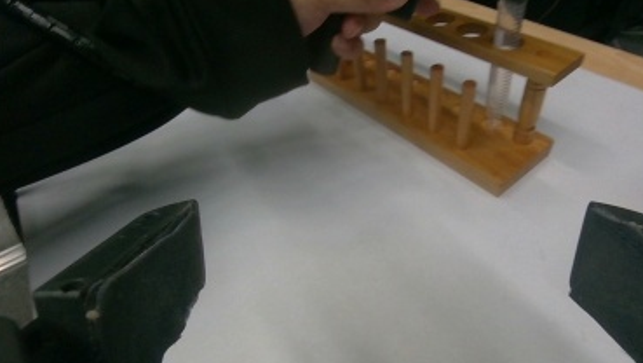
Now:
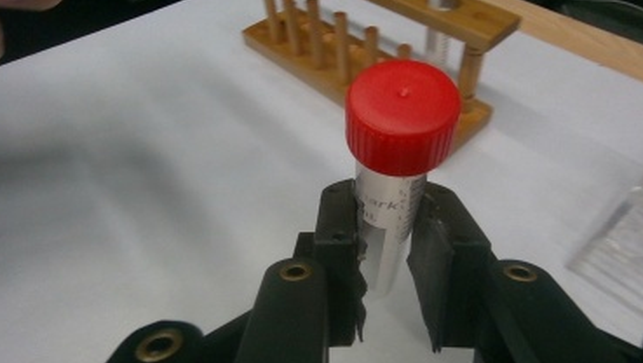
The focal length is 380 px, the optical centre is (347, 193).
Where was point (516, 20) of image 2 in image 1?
[580, 57]
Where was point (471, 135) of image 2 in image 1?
[532, 165]
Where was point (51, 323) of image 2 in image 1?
hidden
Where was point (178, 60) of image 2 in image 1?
hidden
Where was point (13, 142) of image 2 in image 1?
[113, 164]
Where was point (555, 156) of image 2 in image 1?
[619, 187]
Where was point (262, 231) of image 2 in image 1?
[332, 250]
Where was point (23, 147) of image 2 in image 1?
[121, 169]
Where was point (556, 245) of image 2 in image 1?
hidden
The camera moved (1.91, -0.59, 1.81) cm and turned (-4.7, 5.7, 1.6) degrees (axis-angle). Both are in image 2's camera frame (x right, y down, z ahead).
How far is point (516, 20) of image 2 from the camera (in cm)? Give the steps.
In image 1: (580, 57)
Lens distortion: small
Without the rotation = (580, 57) rotated by (4.7, -5.7, -1.6) degrees = (533, 23)
Disparity in x = 533 - 516 = 17 px
Pixels from centre = 533 - 347 = 186 px
Depth = (focal length * move right - pixels from centre * move ahead) / disparity = (380 * 1.91 - 186 * 1.81) / 17 = (725.8 - 336.66) / 17 = 389.14 / 17 = 22.9 cm
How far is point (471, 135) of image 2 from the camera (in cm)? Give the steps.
In image 1: (532, 165)
Lens distortion: small
Without the rotation = (532, 165) rotated by (4.7, -5.7, -1.6) degrees = (488, 131)
Disparity in x = 488 - 471 = 17 px
Pixels from centre = 488 - 347 = 141 px
Depth = (focal length * move right - pixels from centre * move ahead) / disparity = (380 * 1.91 - 141 * 1.81) / 17 = (725.8 - 255.21) / 17 = 470.59 / 17 = 27.7 cm
